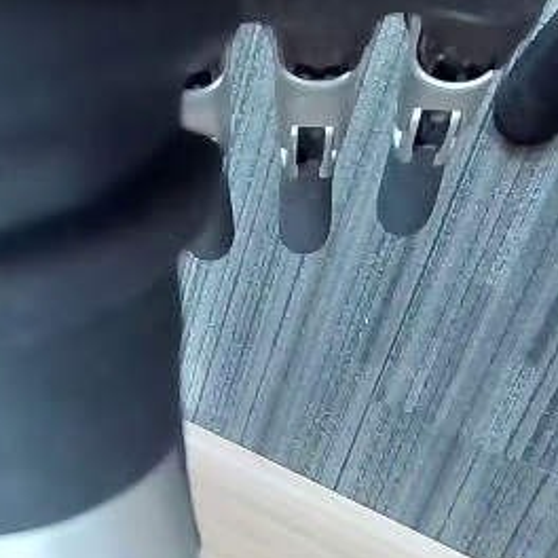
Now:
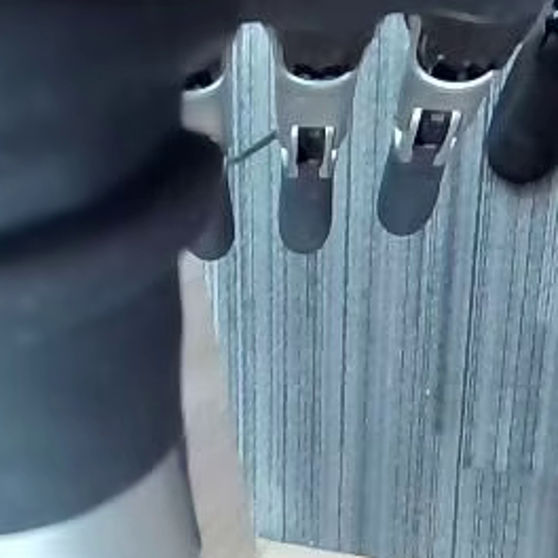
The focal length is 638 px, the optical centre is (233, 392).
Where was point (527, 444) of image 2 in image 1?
[437, 395]
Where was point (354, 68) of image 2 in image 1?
on the gripper
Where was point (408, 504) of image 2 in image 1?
[316, 419]
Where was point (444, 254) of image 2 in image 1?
hidden
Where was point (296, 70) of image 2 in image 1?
on the gripper
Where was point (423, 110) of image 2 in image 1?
on the gripper
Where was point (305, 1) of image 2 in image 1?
on the gripper
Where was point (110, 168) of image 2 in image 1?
on the gripper
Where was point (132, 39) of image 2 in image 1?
on the gripper
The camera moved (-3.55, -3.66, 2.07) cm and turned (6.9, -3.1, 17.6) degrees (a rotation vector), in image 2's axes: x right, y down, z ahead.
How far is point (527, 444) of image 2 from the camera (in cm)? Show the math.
In image 1: (437, 395)
Lens distortion: small
Without the rotation = (437, 395) rotated by (-6.9, 3.1, -17.6) degrees = (479, 403)
Disparity in x = 479 - 527 = -48 px
Pixels from centre = 479 - 233 = 246 px
Depth = (focal length × move right - pixels from centre × move ahead) / disparity = (638 × (-3.55) - 246 × 2.07) / (-48) = (-2264.9 - 509.22) / (-48) = -2774.12 / (-48) = 57.8 cm
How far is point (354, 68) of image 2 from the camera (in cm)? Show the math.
In image 1: it moves with the camera, so can't triangulate
Depth ≈ 12.1 cm
